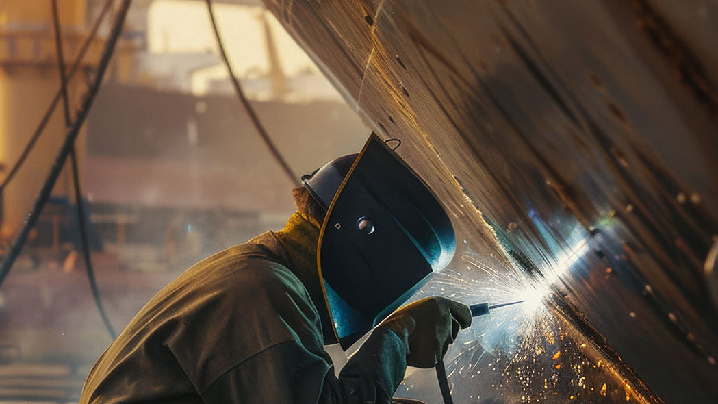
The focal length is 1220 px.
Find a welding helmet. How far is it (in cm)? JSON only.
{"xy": [376, 237], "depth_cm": 211.2}
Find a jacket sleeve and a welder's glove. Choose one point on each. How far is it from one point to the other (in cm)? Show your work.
Jacket sleeve: pixel (301, 389), depth ≈ 193.5 cm
Welder's glove: pixel (428, 328), depth ≈ 229.6 cm
Offset across the image ≈ 20.0 cm
Depth offset = 229.6 − 193.5 = 36.1 cm
Total distance = √(offset across the image² + depth offset²) = √(20.0² + 36.1²) = 41.3 cm
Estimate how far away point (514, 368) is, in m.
3.179
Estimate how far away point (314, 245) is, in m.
2.157
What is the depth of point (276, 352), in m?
1.915
